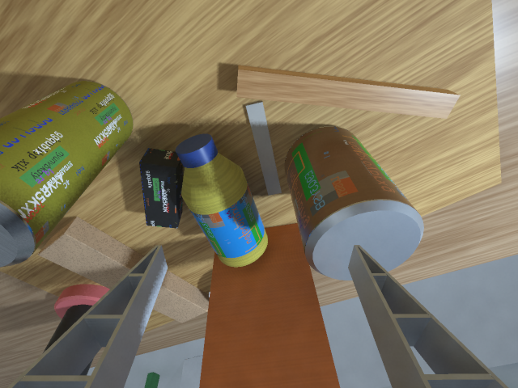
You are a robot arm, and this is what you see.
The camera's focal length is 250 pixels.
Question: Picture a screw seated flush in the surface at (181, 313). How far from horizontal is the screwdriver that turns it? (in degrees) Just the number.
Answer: 90

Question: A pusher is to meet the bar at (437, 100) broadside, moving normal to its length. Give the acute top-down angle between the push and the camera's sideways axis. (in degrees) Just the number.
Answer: 80

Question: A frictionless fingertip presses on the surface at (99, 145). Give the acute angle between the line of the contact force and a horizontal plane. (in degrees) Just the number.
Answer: 0

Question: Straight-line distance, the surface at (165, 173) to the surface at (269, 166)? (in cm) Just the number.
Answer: 9.4

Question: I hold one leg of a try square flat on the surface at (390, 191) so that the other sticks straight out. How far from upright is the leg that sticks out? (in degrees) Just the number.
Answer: 90

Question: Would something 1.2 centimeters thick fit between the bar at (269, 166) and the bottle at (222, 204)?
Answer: Yes

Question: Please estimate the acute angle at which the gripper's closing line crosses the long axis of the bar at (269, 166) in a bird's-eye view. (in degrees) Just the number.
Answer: 77

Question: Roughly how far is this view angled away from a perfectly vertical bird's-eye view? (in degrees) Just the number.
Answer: 38

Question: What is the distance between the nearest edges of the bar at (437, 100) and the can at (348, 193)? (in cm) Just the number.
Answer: 1.9

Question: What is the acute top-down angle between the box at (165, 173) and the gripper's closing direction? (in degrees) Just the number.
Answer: 79

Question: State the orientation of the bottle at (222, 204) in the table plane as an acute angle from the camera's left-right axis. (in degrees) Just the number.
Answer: 75

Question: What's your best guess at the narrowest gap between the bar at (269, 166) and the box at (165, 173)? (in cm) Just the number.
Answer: 6.7

